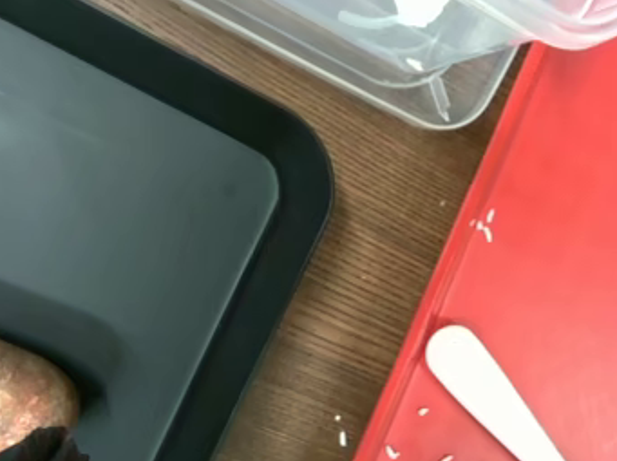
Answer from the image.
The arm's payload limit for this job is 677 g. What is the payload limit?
677 g
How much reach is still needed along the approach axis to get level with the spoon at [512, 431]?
117mm
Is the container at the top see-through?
Yes, it's clear
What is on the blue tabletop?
The tabletop isn't blue; it's brown with a wood-like grain.
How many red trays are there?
One
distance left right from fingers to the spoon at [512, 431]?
right: 62mm
